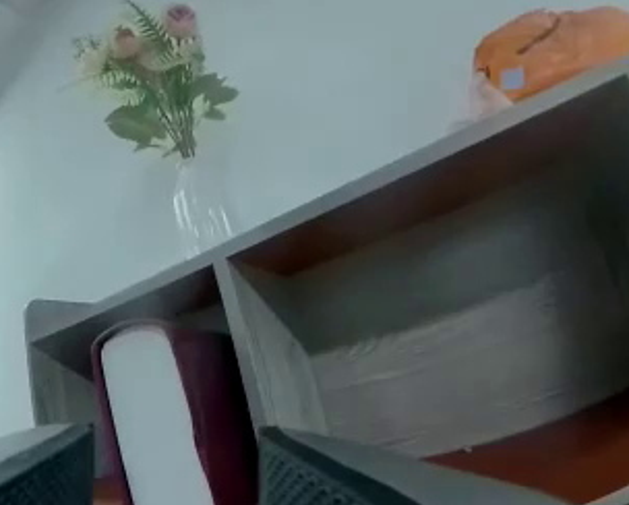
> Taking 10 centimetres as the threshold, is the spot at [342, 218] beyond it from the camera?
Yes.
> Tell me how far into the scene the spot at [127, 143] sits, measured from the camera. (Unit: centimeters)
47.7 centimetres.
> Give me the range from the camera to the spot at [425, 317]. (Unit: centimeters)
30.3 centimetres.
> How far does the spot at [282, 131] lie from the point of view of this shot? (Unit: centimeters)
38.5 centimetres.
> Which is at less depth: the spot at [168, 493] or the spot at [212, 201]?
The spot at [168, 493].
